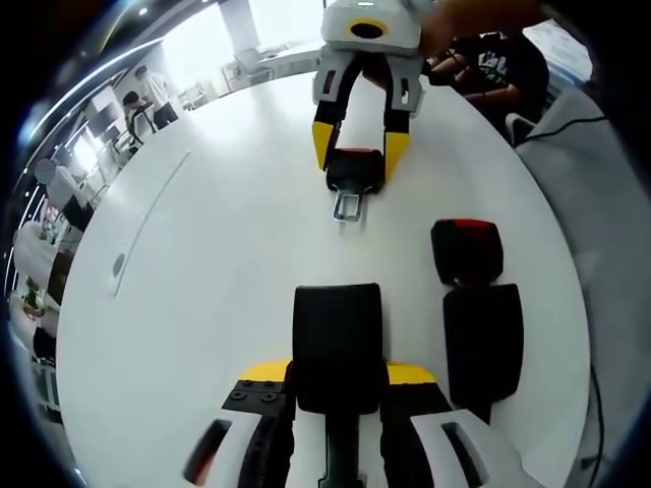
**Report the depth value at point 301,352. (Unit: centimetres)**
~10 centimetres

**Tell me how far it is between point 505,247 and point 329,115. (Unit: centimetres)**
~20 centimetres

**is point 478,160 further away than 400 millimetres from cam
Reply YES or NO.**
NO

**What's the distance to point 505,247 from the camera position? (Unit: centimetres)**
~15 centimetres

